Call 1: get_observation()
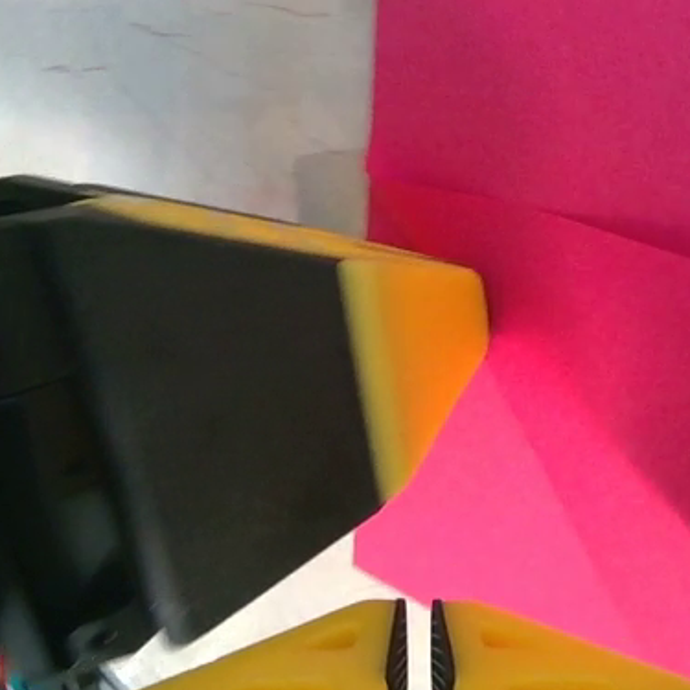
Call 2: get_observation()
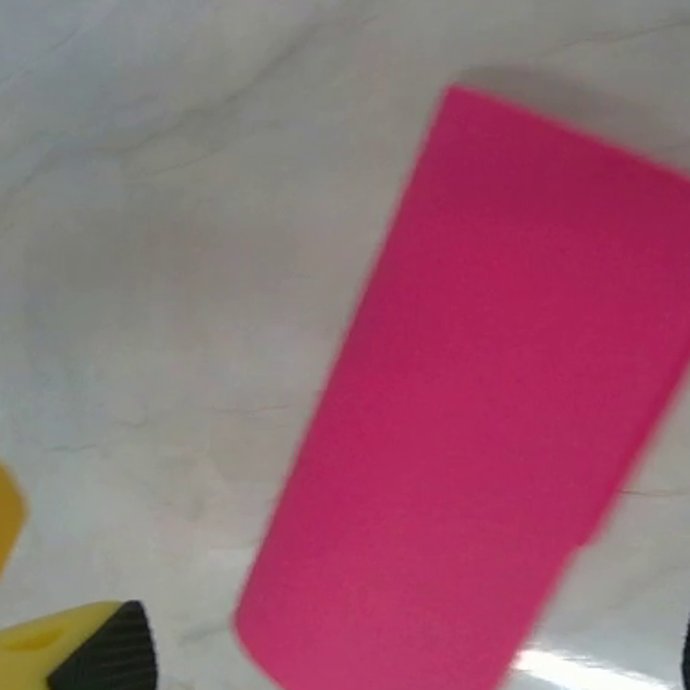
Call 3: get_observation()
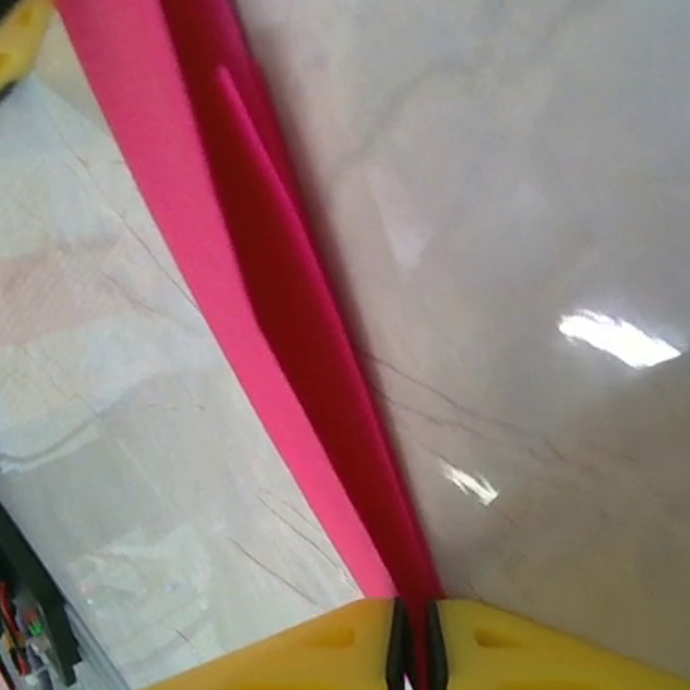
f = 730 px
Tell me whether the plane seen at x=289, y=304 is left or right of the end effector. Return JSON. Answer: {"estimate": "left"}
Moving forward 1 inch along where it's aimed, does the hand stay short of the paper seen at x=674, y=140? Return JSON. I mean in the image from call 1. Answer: {"estimate": true}
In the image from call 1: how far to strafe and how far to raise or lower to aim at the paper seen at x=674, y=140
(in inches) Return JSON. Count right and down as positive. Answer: {"right_in": 1.4, "down_in": -2.2}
